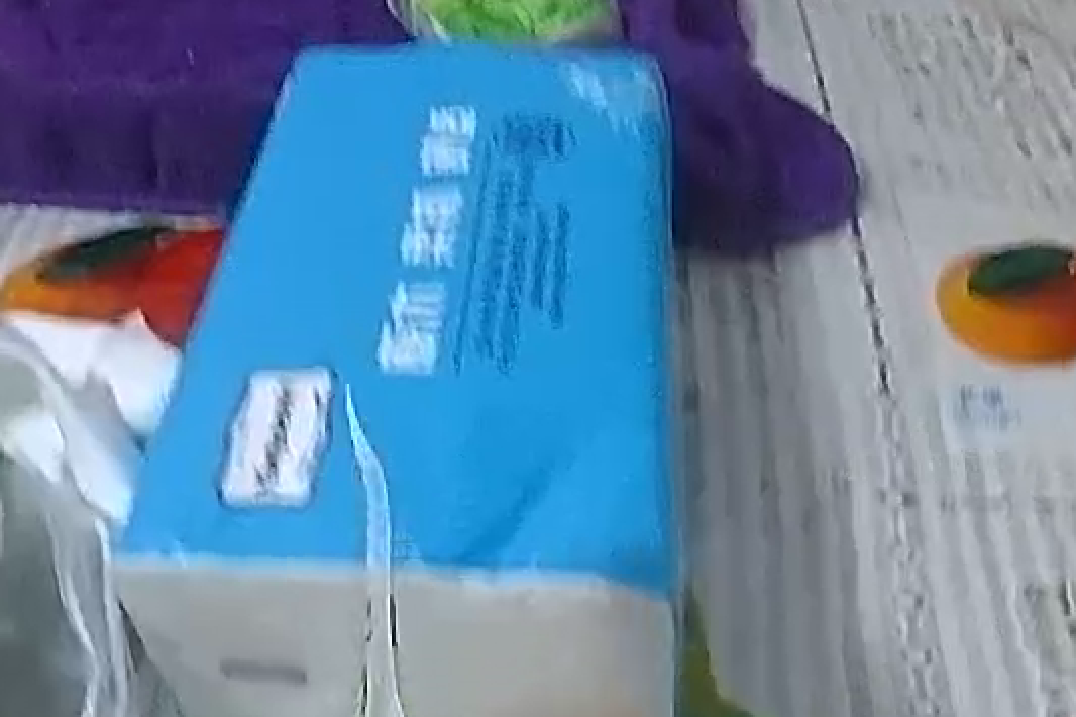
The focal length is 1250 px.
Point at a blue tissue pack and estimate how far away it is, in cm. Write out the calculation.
Location: (435, 346)
Opposite edges: (168, 401), (674, 412)
Size in the image = √((674 − 168)² + (412 − 401)²) = 506 px
Physical size ≈ 8.5 cm
Distance from the camera = focal length × physical size / size in the image = 1250 × 8.5 / 506 = 21.0 cm
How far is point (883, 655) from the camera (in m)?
0.224
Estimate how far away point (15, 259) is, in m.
0.340
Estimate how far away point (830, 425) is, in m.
0.264
